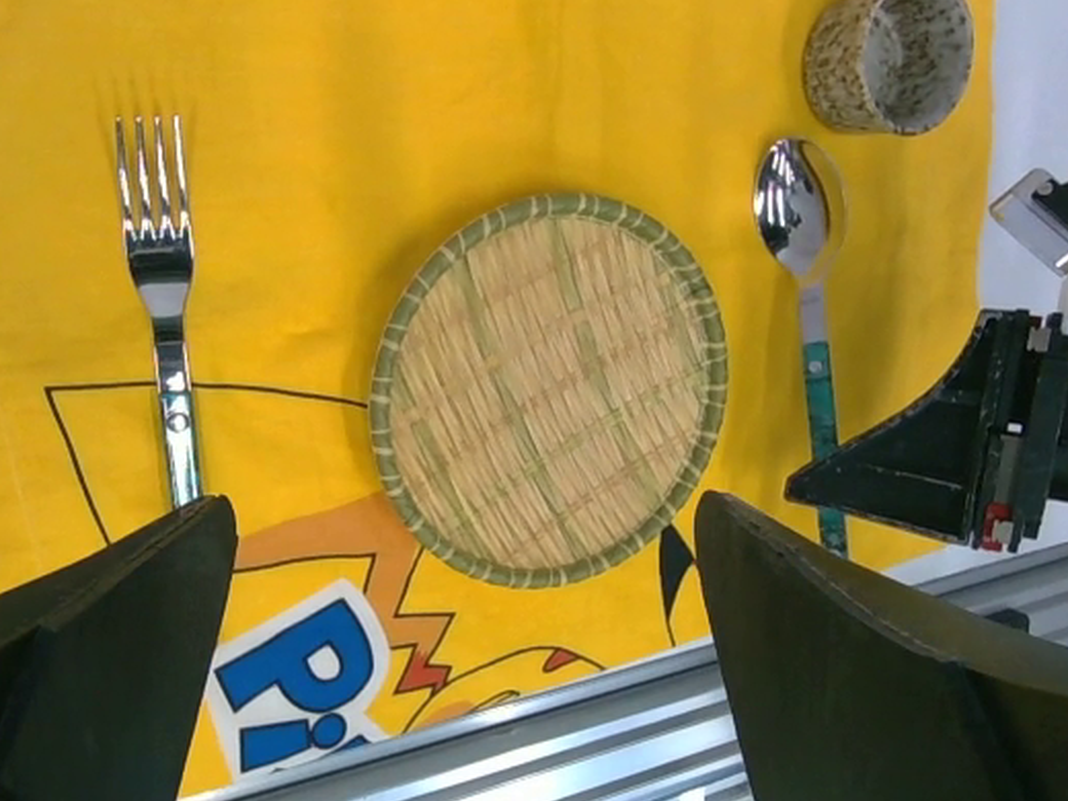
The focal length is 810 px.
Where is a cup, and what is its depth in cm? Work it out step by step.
Pixel: (890, 52)
Opposite edges: (806, 51), (972, 51)
Size in the image = 972 - 806 = 166 px
Actual size ≈ 8.0 cm
Distance = focal length · actual size / size in the image = 810 · 8.0 / 166 = 39.0 cm
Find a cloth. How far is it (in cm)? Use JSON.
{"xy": [378, 81], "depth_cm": 31.8}
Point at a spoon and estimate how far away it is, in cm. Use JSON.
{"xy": [789, 204], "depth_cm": 40.1}
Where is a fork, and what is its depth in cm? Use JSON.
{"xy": [161, 245], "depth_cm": 30.2}
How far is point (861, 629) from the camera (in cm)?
8.6
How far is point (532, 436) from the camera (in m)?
0.37
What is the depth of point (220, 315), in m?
0.32
